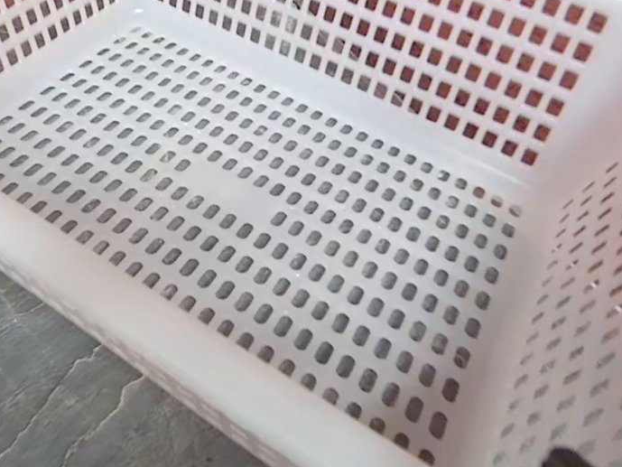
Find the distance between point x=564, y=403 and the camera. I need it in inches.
8.2

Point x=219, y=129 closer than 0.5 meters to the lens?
yes

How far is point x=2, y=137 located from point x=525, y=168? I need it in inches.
10.7

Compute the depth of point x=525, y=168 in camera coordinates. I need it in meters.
0.325

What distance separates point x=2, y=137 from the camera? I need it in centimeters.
30.0

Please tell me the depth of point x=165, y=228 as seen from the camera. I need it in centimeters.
28.1

